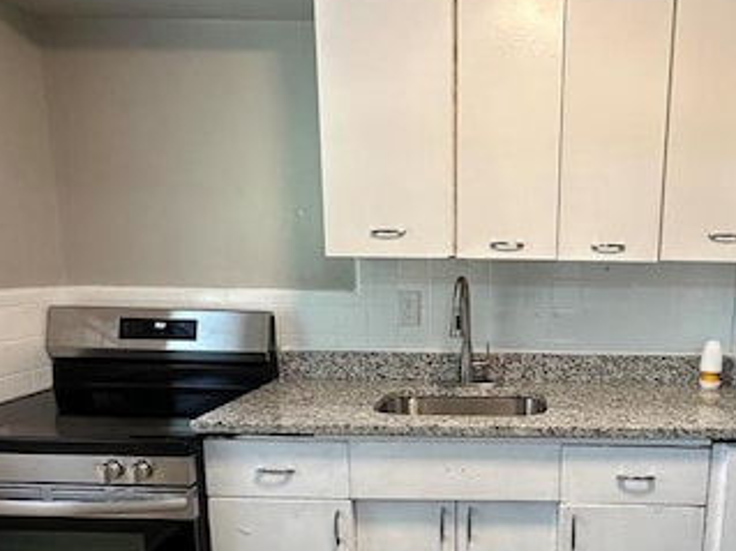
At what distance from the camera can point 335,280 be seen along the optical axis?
2292 mm

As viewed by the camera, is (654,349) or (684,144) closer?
(684,144)

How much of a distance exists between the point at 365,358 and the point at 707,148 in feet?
4.34

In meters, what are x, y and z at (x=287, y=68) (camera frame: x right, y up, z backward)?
(-0.24, 0.70, -2.33)

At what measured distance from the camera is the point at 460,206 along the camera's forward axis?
6.05 feet

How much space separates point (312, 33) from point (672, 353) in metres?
1.72

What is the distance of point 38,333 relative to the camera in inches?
91.4

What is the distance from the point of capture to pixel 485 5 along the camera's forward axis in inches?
71.1

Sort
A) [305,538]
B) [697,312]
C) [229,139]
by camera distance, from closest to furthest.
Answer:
[305,538] < [697,312] < [229,139]

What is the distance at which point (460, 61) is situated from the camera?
183cm

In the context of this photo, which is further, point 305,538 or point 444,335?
point 444,335

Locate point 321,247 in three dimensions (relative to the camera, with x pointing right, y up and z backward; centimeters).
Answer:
(-14, 8, -230)

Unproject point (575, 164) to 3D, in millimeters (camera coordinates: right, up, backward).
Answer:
(633, 327, -1761)

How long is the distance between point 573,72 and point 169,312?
5.09 feet

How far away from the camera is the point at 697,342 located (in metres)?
1.95

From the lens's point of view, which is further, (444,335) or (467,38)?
(444,335)

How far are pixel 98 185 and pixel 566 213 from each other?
1.68 meters

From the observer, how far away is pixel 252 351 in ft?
7.16

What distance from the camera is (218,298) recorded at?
2346 millimetres

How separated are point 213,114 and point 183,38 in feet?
0.87

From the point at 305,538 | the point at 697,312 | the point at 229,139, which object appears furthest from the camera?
the point at 229,139

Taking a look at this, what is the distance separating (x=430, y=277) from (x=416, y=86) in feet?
2.10

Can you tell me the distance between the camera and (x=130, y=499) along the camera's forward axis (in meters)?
1.64
